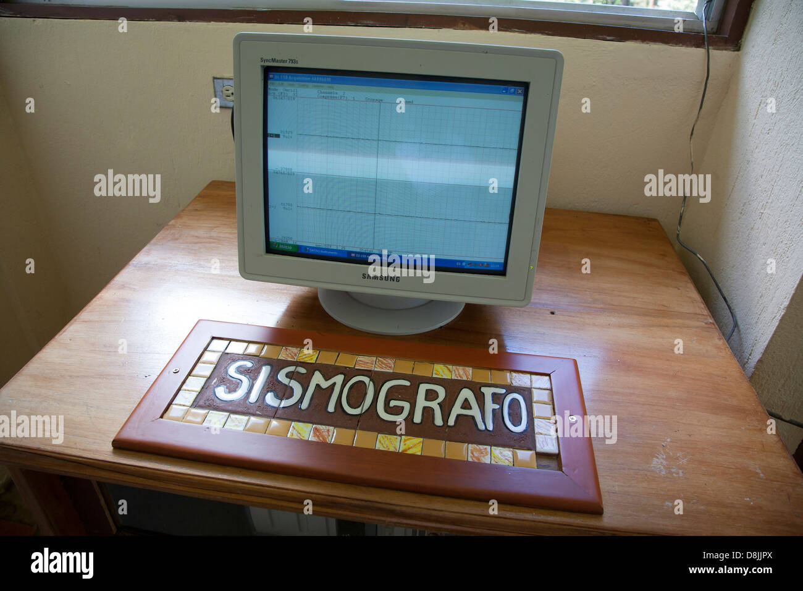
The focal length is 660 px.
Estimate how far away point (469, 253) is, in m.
0.890
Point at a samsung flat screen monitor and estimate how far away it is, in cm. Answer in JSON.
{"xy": [393, 173], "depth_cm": 86.7}
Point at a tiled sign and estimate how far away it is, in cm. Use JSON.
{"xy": [367, 409], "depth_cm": 80.8}
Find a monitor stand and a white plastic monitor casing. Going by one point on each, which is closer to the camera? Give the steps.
Monitor stand: at (387, 312), depth ≈ 96.7 cm
White plastic monitor casing: at (414, 64), depth ≈ 81.4 cm
Compare the depths: 81.4 < 96.7
Closer: white plastic monitor casing
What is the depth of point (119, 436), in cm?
75.7
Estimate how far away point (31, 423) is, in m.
0.776
